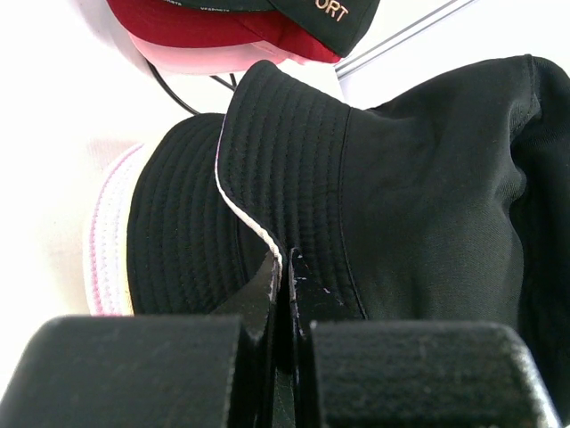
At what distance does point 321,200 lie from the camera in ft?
0.473

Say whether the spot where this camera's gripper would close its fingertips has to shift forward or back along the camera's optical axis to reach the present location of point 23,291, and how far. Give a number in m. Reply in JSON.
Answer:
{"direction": "forward", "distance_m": 0.059}

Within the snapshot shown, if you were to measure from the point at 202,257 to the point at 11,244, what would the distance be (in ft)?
0.485

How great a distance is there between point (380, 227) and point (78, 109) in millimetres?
261

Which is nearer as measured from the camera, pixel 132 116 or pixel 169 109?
pixel 132 116

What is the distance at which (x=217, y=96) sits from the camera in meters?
0.431

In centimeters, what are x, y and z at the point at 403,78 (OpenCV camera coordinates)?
(27.7, -33.4, 83.3)

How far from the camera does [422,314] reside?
127 millimetres

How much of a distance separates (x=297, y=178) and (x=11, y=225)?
189 millimetres

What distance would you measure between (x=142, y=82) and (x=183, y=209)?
0.794 ft

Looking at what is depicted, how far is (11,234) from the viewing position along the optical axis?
0.212 m

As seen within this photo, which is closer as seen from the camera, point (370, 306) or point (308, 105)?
point (370, 306)

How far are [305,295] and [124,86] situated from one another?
30.5 centimetres

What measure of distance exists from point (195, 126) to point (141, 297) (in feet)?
0.291

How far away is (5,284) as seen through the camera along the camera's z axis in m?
0.203

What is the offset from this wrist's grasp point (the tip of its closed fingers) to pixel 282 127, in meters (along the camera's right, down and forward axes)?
(-0.001, -0.059, 0.010)

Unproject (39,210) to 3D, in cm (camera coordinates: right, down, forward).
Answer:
(-16.5, -0.4, 22.9)

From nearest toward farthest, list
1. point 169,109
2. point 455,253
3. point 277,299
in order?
point 277,299 < point 455,253 < point 169,109

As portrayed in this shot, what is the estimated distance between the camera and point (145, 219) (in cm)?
15.4

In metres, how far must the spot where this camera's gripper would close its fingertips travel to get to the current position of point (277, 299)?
0.057

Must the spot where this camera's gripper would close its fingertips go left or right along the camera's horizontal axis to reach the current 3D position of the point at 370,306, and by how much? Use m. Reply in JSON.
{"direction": "right", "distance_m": 0.032}

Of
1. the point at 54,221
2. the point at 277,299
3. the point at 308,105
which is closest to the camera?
the point at 277,299

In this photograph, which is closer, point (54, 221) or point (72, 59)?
point (54, 221)

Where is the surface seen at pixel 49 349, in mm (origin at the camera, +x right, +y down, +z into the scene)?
(-23, 13, 33)

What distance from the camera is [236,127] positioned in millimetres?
153

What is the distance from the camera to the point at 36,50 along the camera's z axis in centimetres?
26.0

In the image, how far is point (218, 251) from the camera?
146 mm
